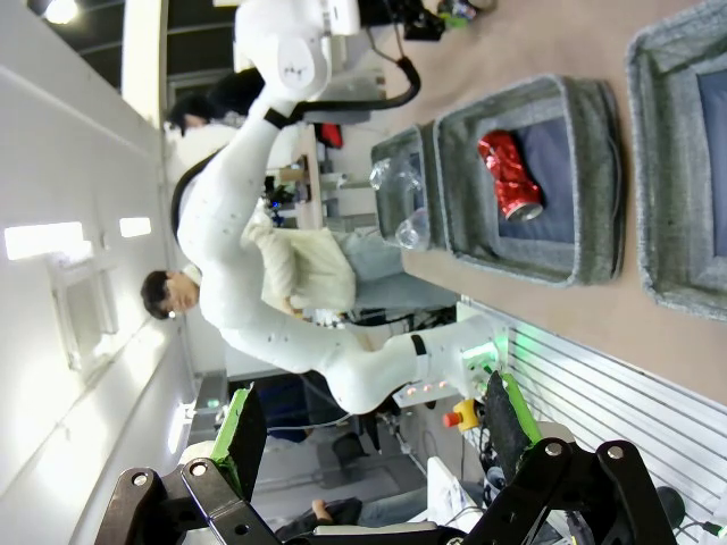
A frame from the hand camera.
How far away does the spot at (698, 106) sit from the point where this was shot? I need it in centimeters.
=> 24.6
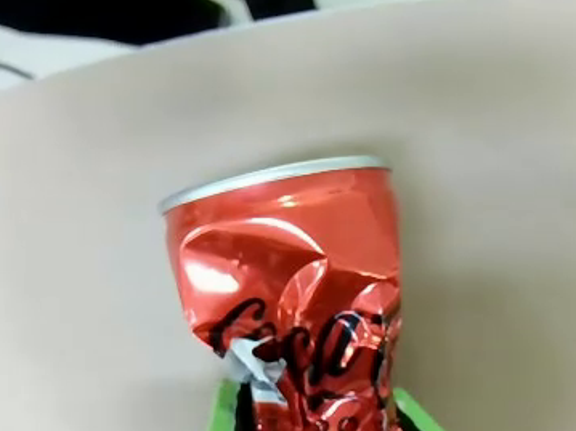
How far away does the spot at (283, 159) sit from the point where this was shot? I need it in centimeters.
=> 15.1
